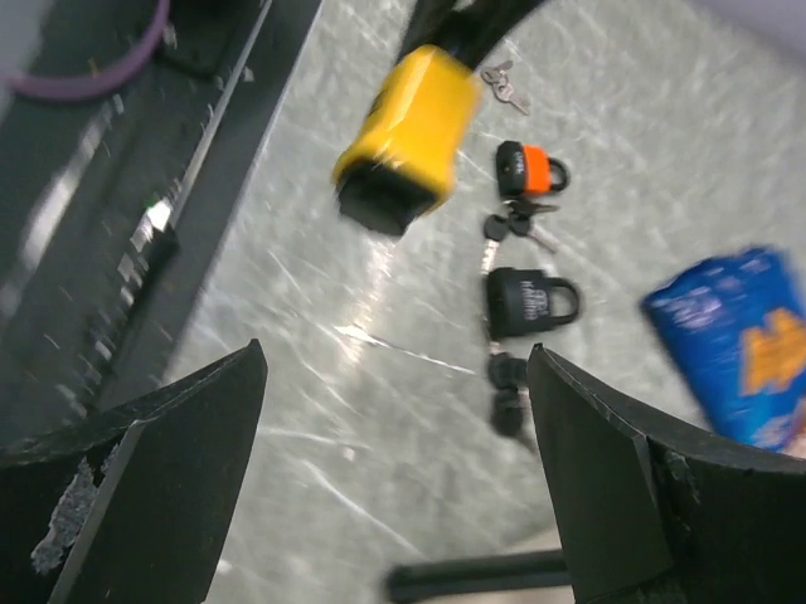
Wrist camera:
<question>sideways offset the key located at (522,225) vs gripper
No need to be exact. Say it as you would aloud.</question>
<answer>Right: ten centimetres.</answer>
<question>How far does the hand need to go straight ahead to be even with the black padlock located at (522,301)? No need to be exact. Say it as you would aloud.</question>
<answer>Seventeen centimetres.</answer>
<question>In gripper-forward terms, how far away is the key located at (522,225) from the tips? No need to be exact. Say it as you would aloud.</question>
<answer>Twenty-five centimetres.</answer>
